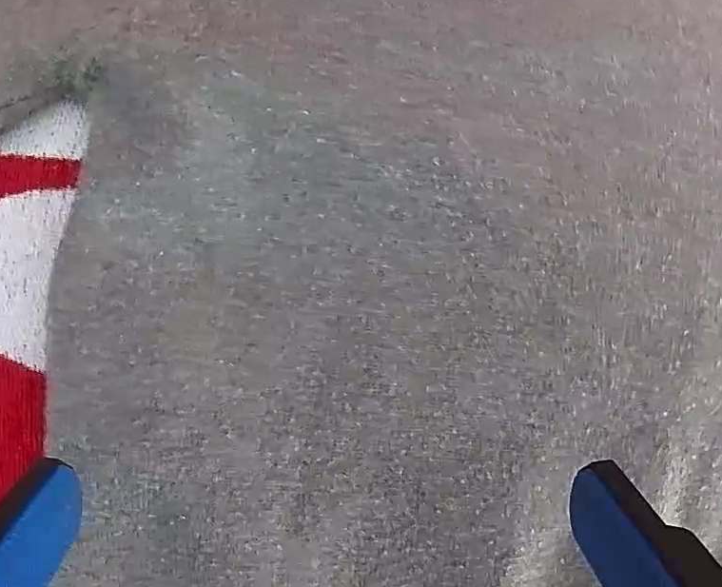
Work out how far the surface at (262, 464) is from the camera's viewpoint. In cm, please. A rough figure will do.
about 17 cm
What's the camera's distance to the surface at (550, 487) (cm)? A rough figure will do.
about 19 cm
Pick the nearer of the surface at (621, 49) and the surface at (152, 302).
the surface at (152, 302)
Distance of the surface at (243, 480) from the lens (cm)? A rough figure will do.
about 17 cm
